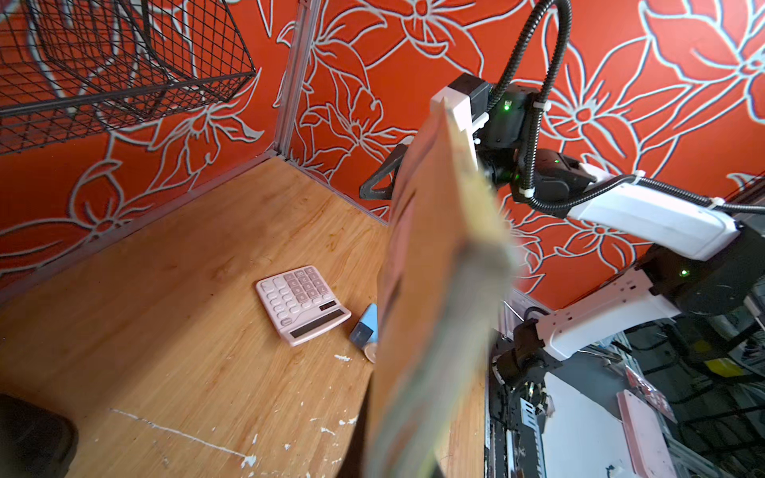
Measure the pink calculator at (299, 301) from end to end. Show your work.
True span ≈ 11.5 cm
Edge pixels: (270, 317), (329, 287)
Span in pixels = √((329 - 270)² + (317 - 287)²) = 66 px
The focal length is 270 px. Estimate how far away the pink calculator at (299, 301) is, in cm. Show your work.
Depth = focal length × true span / span in pixels = 270 × 11.5 / 66 = 47.0 cm
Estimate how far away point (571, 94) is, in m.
0.569
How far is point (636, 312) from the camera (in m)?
0.404
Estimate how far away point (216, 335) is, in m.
0.412
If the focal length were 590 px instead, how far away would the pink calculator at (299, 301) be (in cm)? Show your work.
Depth = focal length × true span / span in pixels = 590 × 11.5 / 66 = 102.8 cm
